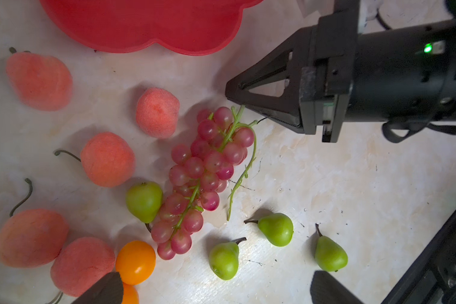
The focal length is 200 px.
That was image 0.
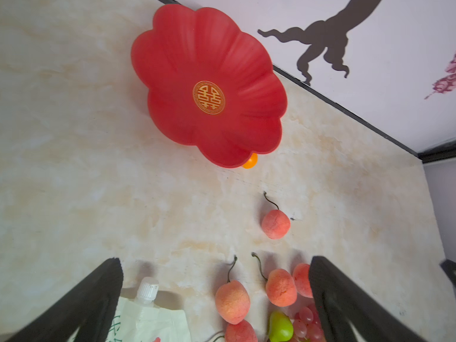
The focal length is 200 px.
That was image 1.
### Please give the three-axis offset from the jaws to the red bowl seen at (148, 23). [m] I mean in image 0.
left by 0.066, then up by 0.120, then forward by 0.188

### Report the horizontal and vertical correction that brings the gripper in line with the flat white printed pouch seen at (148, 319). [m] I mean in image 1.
left by 0.068, then down by 0.150

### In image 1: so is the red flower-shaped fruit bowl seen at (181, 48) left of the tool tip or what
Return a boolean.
True

